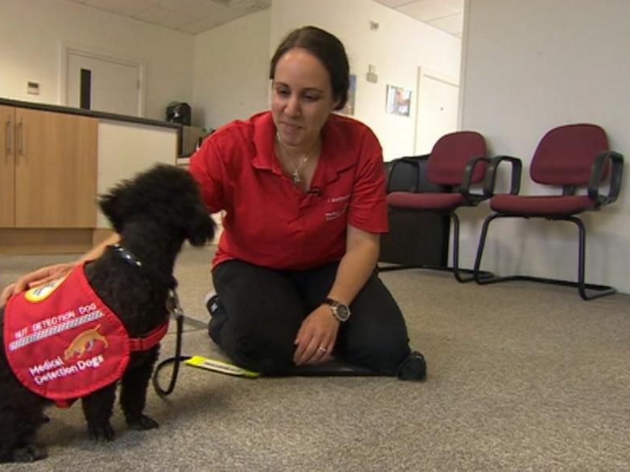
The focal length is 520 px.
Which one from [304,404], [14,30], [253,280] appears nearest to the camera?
[304,404]

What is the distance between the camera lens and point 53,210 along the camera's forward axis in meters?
3.43

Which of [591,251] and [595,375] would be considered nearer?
[595,375]

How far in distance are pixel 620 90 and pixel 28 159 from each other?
139 inches

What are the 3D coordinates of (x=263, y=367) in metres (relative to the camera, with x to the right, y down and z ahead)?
(-0.12, 0.30, 1.20)

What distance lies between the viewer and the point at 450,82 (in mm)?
6820

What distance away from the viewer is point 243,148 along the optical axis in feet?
4.08

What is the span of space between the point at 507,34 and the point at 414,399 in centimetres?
292

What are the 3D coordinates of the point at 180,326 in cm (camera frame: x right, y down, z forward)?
(-24, 16, 94)

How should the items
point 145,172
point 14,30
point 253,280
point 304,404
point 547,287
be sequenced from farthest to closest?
1. point 14,30
2. point 547,287
3. point 253,280
4. point 304,404
5. point 145,172

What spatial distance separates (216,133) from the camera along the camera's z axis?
1250mm

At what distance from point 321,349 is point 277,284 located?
22 centimetres

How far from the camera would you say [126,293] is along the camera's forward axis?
2.52 ft

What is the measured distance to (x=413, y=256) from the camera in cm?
360

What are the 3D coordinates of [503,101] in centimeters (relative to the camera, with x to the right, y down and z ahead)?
(119, -85, 335)

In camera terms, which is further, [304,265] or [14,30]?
[14,30]

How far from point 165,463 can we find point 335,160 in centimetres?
80

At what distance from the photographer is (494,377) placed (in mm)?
1305

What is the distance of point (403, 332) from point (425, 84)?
574cm

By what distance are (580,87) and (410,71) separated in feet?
11.3

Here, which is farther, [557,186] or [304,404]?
[557,186]

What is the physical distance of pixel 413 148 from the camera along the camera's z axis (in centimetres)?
650

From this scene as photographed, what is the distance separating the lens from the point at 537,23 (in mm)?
3202
